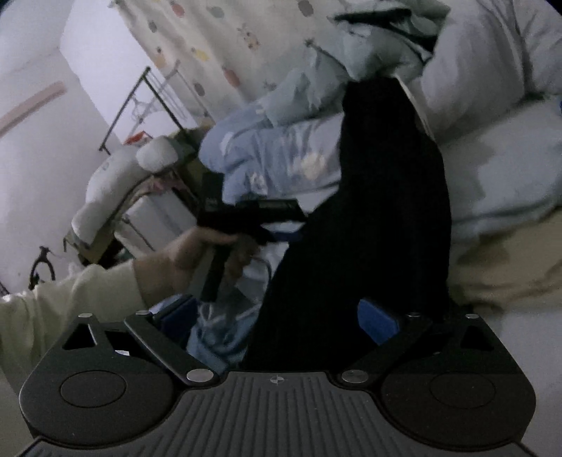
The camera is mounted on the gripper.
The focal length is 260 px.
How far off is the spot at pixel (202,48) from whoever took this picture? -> About 45.8 inches from the camera.
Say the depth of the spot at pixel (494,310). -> That's 8.3 inches.
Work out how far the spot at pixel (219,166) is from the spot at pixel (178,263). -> Looks like 29.0 inches.
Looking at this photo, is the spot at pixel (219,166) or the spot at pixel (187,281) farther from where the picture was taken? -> The spot at pixel (219,166) lies farther out.
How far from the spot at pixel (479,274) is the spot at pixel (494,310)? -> It's about 1.8 inches.
